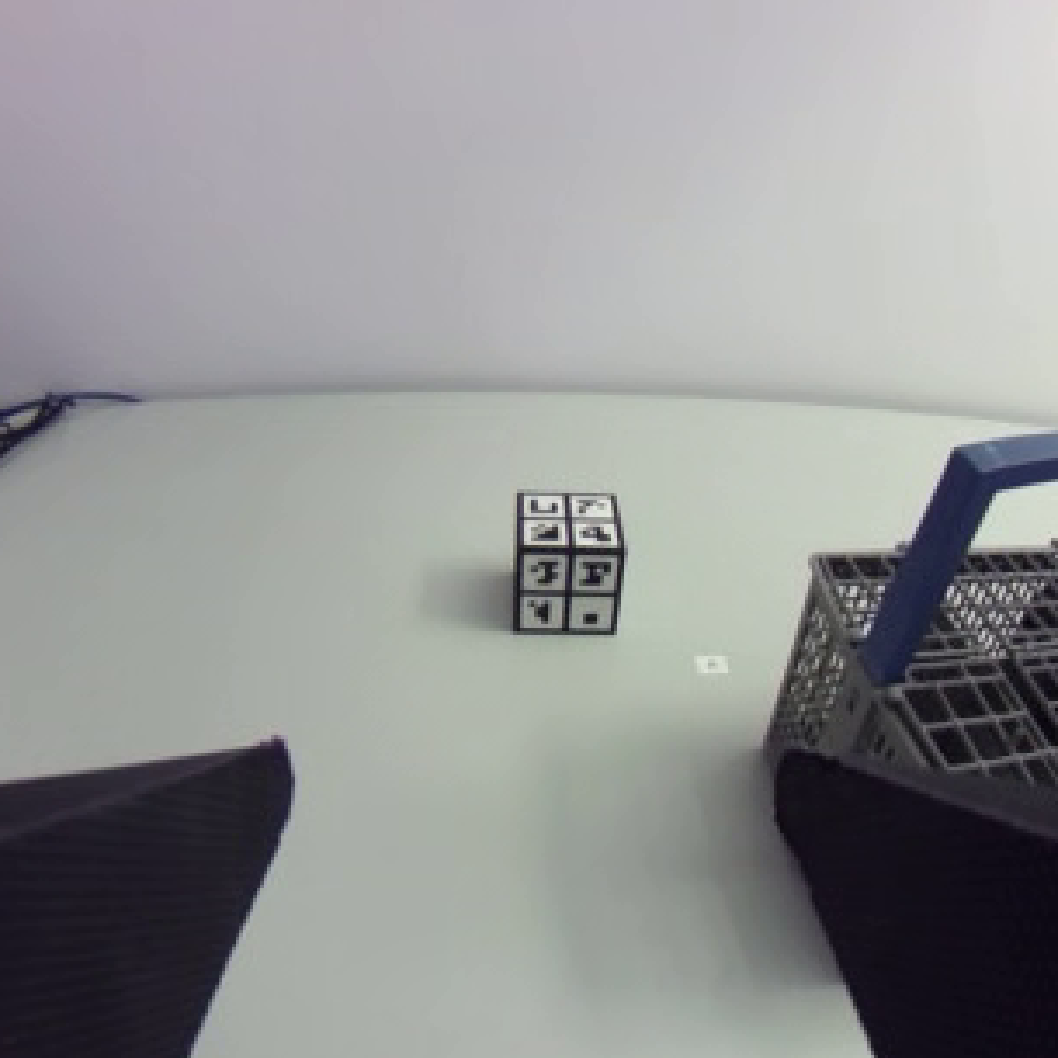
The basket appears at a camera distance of 26.7 centimetres.
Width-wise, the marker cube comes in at 6.1 centimetres.
